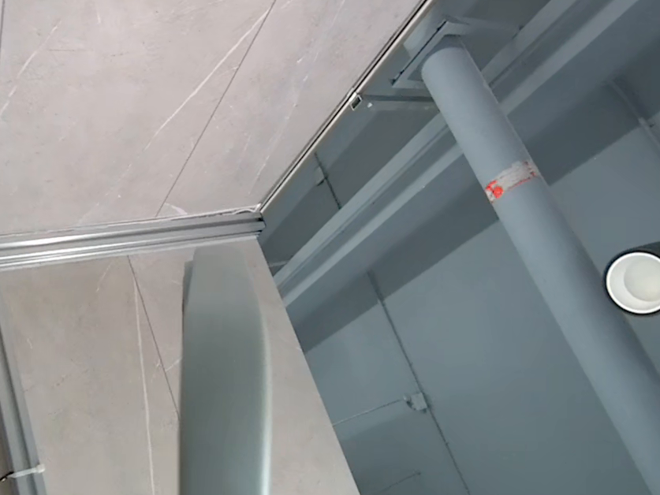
**How distant is point (86, 10) from point (236, 145)?
A. 1482 mm B. 676 mm C. 309 mm**
C

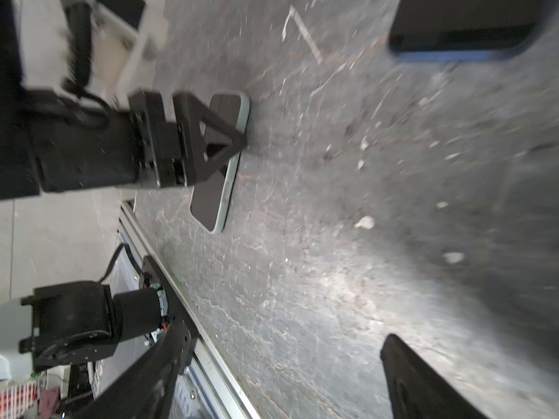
**How distant is point (139, 144) from point (528, 98)?
A. 237 mm B. 149 mm**
A

